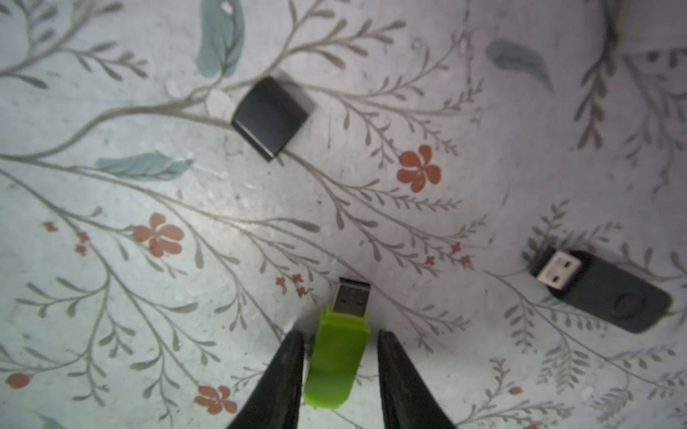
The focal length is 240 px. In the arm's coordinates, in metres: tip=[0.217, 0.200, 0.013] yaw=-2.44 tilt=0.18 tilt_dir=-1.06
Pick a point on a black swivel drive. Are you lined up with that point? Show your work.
Black swivel drive: pixel (602, 289)
Where the gripper would land: (342, 347)
Gap right in the image ≈ 0.092 m
Gap up in the image ≈ 0.027 m
Image right, in the arm's axes = (cos(yaw), sin(yaw)) = (cos(-2.44), sin(-2.44)) = (-0.764, -0.645)
Image up, in the arm's axes = (-sin(yaw), cos(yaw)) = (0.645, -0.764)
Move = gap right × image right + gap up × image up = 0.092 × (-0.764, -0.645) + 0.027 × (0.645, -0.764) = (-0.053, -0.080) m
Target = tip + move = (0.217, 0.200) + (-0.053, -0.080) = (0.164, 0.120) m
Length of the move = √((-0.053)² + (-0.080)²) = 0.096 m
Lined up (within 0.02 m)? 0.096 ≥ 0.02, so no
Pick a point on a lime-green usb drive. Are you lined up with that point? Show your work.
Lime-green usb drive: pixel (336, 357)
Where the gripper would land: (342, 347)
Gap right in the image ≈ -0.003 m
Gap up in the image ≈ 0.001 m
Image right, in the arm's axes = (cos(yaw), sin(yaw)) = (cos(-2.44), sin(-2.44)) = (-0.764, -0.645)
Image up, in the arm's axes = (-sin(yaw), cos(yaw)) = (0.645, -0.764)
Move = gap right × image right + gap up × image up = -0.003 × (-0.764, -0.645) + 0.001 × (0.645, -0.764) = (0.003, 0.001) m
Target = tip + move = (0.217, 0.200) + (0.003, 0.001) = (0.220, 0.201) m
Length of the move = √(0.003² + 0.001²) = 0.003 m
Lined up (within 0.02 m)? 0.003 < 0.02, so yes
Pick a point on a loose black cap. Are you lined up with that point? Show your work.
Loose black cap: pixel (270, 117)
Where the gripper would land: (342, 347)
Gap right in the image ≈ -0.021 m
Gap up in the image ≈ 0.079 m
Image right, in the arm's axes = (cos(yaw), sin(yaw)) = (cos(-2.44), sin(-2.44)) = (-0.764, -0.645)
Image up, in the arm's axes = (-sin(yaw), cos(yaw)) = (0.645, -0.764)
Move = gap right × image right + gap up × image up = -0.021 × (-0.764, -0.645) + 0.079 × (0.645, -0.764) = (0.067, -0.047) m
Target = tip + move = (0.217, 0.200) + (0.067, -0.047) = (0.284, 0.153) m
Length of the move = √(0.067² + (-0.047)²) = 0.082 m
Lined up (within 0.02 m)? 0.082 ≥ 0.02, so no
